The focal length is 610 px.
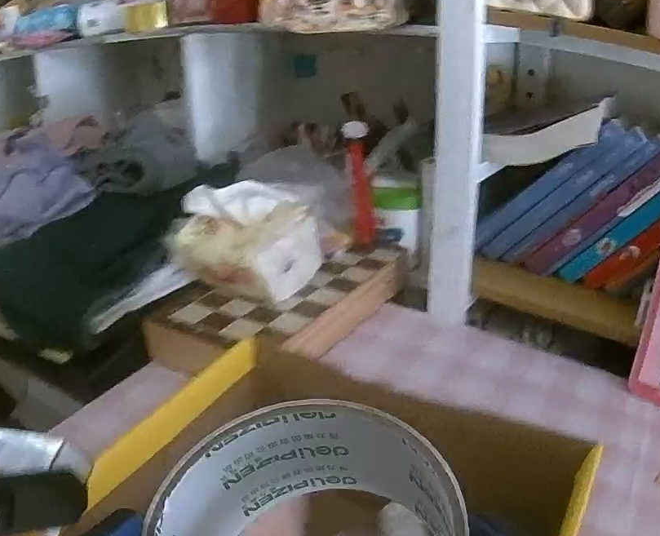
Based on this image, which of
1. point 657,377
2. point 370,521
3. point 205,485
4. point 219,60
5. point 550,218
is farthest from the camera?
point 219,60

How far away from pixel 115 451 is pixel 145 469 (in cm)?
3.1

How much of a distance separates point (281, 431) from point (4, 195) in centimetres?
69.3

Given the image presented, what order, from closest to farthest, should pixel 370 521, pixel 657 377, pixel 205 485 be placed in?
pixel 205 485 < pixel 370 521 < pixel 657 377

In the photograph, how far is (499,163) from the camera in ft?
2.035

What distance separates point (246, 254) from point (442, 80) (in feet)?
0.839

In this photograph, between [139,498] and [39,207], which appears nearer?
[139,498]

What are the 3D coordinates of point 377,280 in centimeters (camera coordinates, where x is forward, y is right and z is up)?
(67.0, 5.2, -1.3)

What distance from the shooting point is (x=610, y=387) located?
553mm

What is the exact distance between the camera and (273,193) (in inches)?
25.64

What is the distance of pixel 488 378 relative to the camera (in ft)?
1.869

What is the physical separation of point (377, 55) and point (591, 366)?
58.4cm

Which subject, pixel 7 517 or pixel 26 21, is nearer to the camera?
pixel 7 517

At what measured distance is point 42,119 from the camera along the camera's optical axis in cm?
104.9

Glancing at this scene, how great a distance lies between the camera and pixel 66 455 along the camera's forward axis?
17.2cm

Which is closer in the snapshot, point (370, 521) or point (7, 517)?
point (7, 517)

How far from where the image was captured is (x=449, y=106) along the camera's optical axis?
581 millimetres

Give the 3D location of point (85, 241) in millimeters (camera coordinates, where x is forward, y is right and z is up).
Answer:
(654, -276, 36)

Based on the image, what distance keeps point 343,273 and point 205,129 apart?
36.4cm

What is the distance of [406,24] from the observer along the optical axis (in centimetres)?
63.0

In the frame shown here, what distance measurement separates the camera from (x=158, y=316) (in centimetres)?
58.4

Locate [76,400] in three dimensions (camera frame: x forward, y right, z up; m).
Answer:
(0.576, -0.260, -0.129)

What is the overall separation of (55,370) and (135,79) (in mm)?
807
